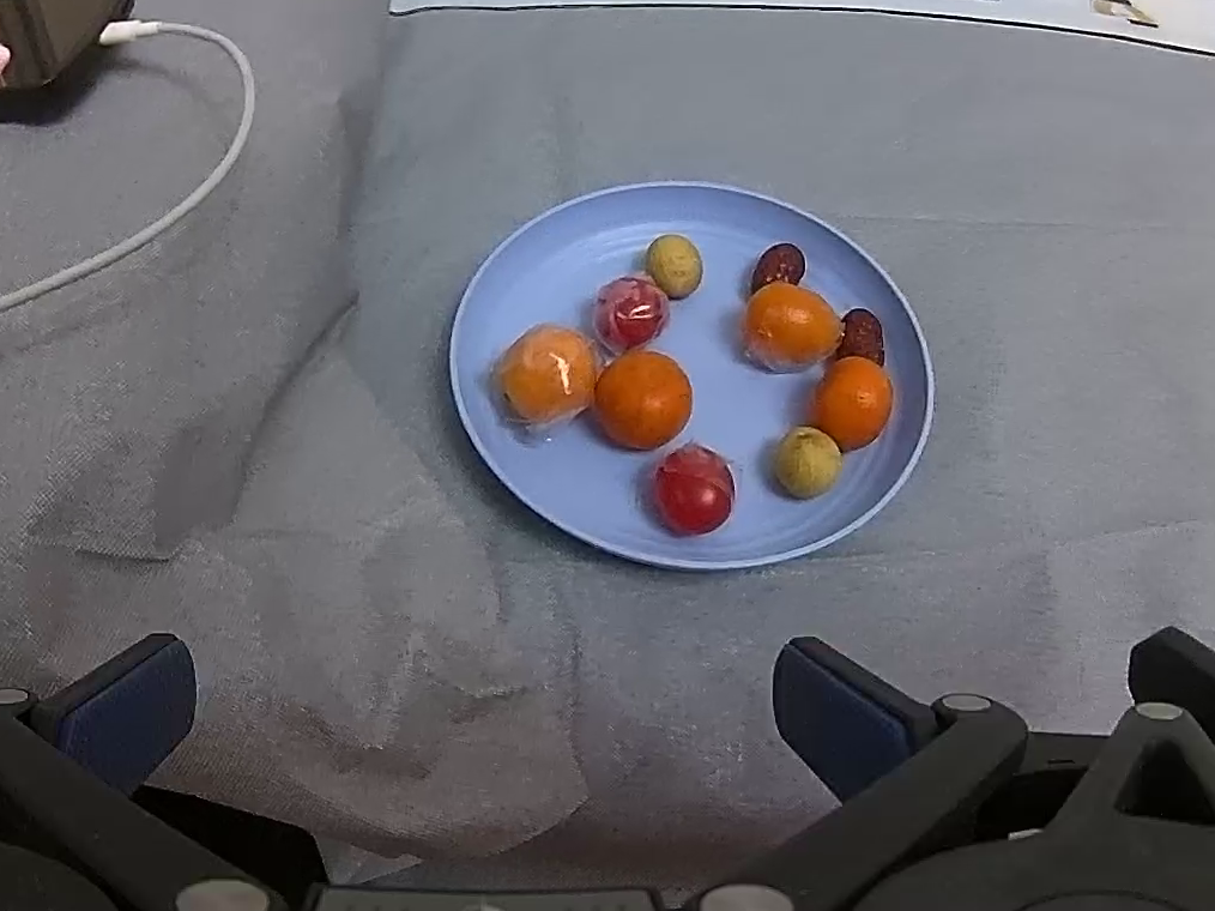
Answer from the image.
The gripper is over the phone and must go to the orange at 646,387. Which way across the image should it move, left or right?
right
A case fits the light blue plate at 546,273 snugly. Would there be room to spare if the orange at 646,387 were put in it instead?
yes
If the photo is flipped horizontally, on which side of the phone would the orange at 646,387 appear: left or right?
left
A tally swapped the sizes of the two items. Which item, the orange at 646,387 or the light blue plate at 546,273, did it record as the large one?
the orange
